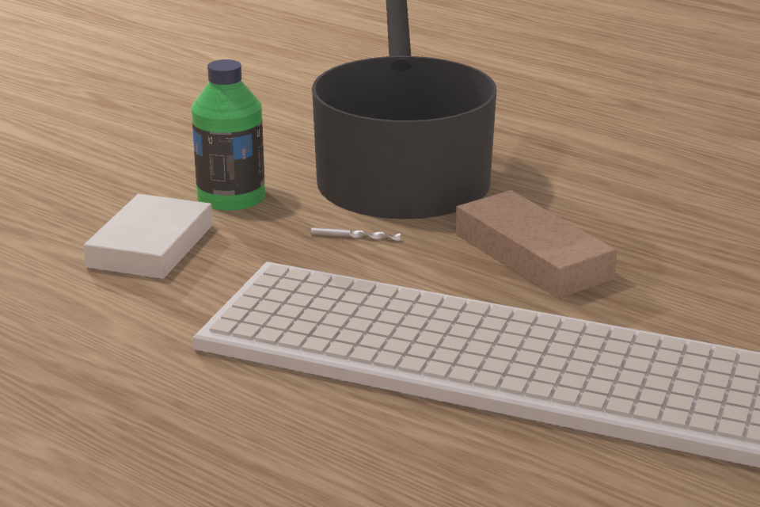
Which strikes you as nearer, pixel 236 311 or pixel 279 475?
pixel 279 475

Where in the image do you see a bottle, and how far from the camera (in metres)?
[228, 140], 1.259 metres

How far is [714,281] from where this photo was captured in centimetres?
117.1

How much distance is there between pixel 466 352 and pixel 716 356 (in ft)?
0.596

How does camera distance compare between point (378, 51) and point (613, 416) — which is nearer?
point (613, 416)

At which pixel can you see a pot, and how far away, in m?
[403, 150], 1.242 m

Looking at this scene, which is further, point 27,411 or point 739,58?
point 739,58

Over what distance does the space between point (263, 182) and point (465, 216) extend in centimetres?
20.1

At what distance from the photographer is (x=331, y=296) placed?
1113mm

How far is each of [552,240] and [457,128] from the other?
0.470 ft

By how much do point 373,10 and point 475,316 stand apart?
0.817 meters

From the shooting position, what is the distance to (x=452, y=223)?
1266mm

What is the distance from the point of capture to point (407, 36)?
1.418m

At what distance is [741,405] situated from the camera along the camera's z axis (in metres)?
0.977

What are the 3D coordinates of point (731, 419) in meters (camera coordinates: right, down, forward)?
(0.239, 0.113, 0.963)

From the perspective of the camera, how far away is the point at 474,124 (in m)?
1.259

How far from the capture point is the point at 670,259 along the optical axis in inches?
47.46

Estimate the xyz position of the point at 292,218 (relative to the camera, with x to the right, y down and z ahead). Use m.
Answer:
(-0.079, -0.032, 1.276)

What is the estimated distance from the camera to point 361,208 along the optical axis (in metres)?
1.281
